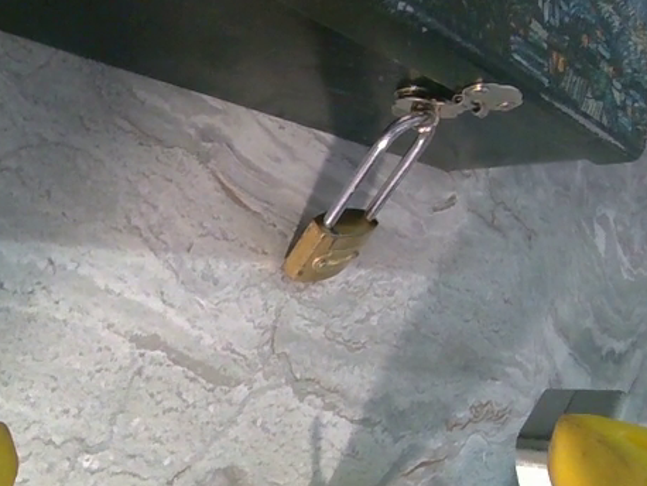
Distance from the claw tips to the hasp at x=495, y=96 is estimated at 11.2 centimetres.
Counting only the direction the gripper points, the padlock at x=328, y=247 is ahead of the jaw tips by 10.3 centimetres.
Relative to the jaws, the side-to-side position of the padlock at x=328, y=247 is 1.7 centimetres right.
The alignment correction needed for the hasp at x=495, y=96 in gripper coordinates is 5.9 centimetres right and 4.2 centimetres up.
